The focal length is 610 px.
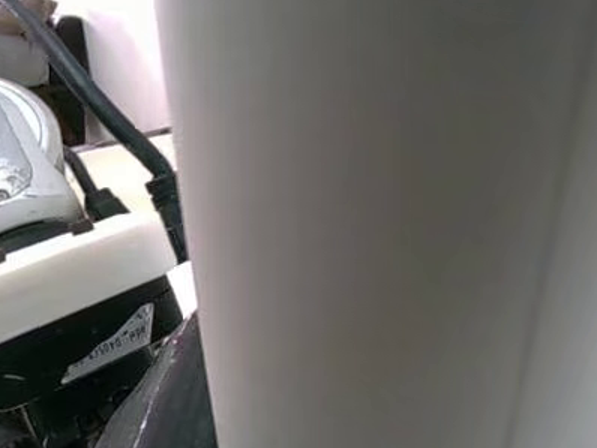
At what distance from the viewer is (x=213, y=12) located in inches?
1.93

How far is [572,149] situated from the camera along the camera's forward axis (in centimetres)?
4.6

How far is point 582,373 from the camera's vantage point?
0.180 ft

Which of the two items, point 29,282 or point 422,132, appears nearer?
point 422,132

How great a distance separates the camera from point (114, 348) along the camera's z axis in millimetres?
140

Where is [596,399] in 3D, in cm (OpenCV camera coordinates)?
(2.9, 1.7, 5.6)

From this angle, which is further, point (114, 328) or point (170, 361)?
point (114, 328)

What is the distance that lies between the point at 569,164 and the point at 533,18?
0.01 meters

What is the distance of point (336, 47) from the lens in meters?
0.04

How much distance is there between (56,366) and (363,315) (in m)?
0.11

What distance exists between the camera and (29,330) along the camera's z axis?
0.414 feet

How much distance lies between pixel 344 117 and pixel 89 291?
0.317 feet

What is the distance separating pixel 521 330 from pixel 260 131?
1.11 inches

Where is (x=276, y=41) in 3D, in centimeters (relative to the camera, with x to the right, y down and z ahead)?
(-0.2, -1.4, 4.7)

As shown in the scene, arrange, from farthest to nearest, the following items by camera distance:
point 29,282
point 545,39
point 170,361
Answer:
point 29,282 → point 170,361 → point 545,39

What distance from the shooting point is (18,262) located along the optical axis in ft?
0.42

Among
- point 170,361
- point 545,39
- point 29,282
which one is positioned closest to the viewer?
point 545,39

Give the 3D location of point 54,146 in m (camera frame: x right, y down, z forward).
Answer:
(-0.084, -0.027, 0.213)

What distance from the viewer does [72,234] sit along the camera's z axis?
0.14 m

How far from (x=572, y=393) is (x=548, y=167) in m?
0.02

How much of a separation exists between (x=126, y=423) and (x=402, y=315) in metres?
0.03

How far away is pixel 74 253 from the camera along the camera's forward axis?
0.421 feet
